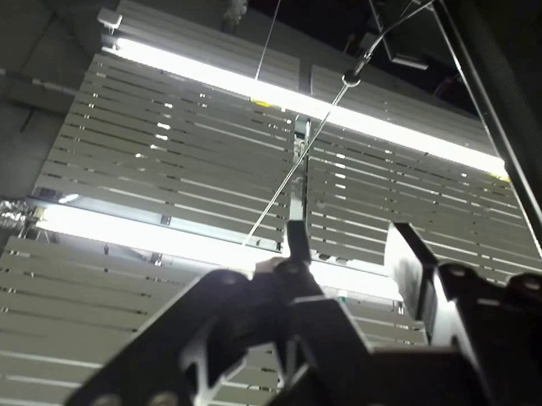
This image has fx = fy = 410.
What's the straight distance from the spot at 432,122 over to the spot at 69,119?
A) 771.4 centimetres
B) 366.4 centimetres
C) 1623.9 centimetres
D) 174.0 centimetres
B
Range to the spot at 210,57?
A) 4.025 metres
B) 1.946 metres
A
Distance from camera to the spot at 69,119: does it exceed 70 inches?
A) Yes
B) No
A
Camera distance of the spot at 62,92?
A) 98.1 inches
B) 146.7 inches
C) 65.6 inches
B
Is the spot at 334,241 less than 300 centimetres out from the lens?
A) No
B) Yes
A
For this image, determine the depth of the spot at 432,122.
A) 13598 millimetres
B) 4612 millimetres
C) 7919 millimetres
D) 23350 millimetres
B
